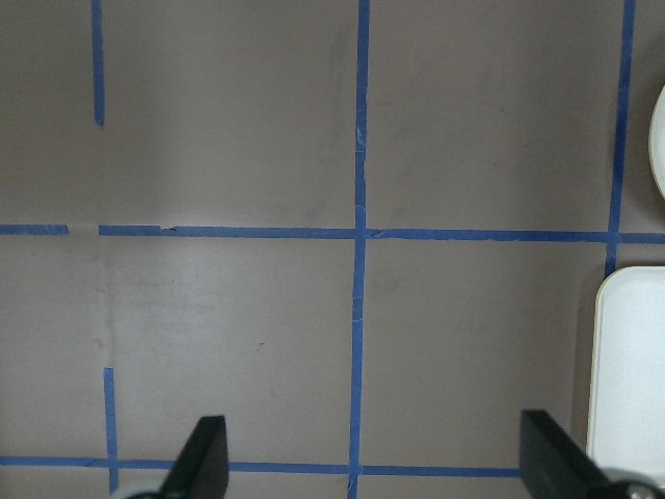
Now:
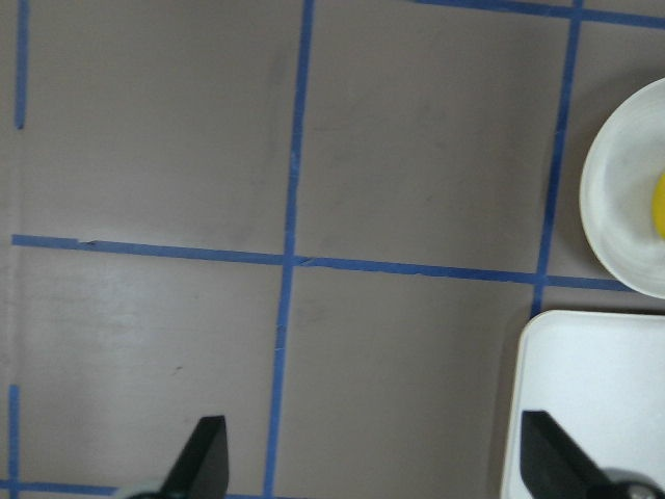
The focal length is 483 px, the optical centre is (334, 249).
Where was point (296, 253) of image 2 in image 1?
[368, 226]
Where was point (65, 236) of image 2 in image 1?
[149, 224]
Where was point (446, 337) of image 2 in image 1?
[520, 300]
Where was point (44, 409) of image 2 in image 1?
[136, 389]
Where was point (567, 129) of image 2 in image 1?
[632, 85]
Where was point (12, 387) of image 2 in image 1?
[107, 369]
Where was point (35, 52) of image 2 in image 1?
[112, 51]
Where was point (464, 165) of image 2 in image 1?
[530, 128]
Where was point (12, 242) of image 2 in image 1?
[100, 233]
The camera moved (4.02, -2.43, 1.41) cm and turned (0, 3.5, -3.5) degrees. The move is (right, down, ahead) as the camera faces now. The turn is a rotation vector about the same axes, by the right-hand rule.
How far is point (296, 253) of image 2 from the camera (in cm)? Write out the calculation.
Same point in image 1: (368, 226)
Lens distortion: small
With the camera's turn undone = (368, 226) rotated by (0, -3.5, 3.5) degrees = (340, 227)
Parallax in x = 340 - 296 = 44 px
Pixels from centre = 340 - 334 = 6 px
Depth = (focal length * move right - pixels from centre * move ahead) / parallax = (483 * 4.02 - 6 * 1.41) / 44 = (1941.66 - 8.46) / 44 = 1933.2 / 44 = 43.9 cm
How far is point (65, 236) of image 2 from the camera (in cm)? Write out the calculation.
Same point in image 1: (149, 224)
Lens distortion: small
With the camera's turn undone = (149, 224) rotated by (0, -3.5, 3.5) degrees = (116, 211)
Parallax in x = 116 - 65 = 51 px
Pixels from centre = 116 - 334 = -218 px
Depth = (focal length * move right - pixels from centre * move ahead) / parallax = (483 * 4.02 - (-218) * 1.41) / 51 = (1941.66 - (-307.38)) / 51 = 2249.04 / 51 = 44.1 cm
